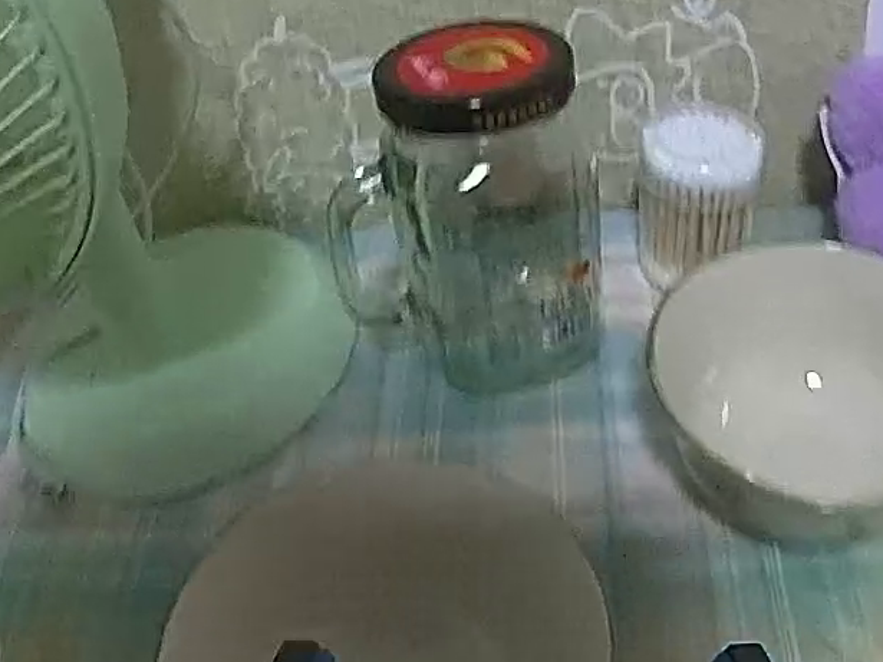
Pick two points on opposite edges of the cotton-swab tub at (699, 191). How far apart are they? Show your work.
Real span: about 5.3 cm
Opposite edges: (636, 197), (755, 197)
Span in the image = 755 - 636 = 119 px
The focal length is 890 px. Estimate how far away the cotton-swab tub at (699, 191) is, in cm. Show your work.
Distance = focal length * real span / span in the image = 890 * 5.3 / 119 = 39.6 cm
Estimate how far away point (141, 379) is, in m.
0.38
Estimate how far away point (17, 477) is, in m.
0.37
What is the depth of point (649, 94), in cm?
42.1
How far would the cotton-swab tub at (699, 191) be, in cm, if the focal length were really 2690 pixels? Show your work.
Distance = focal length * real span / span in the image = 2690 * 5.3 / 119 = 119.8 cm
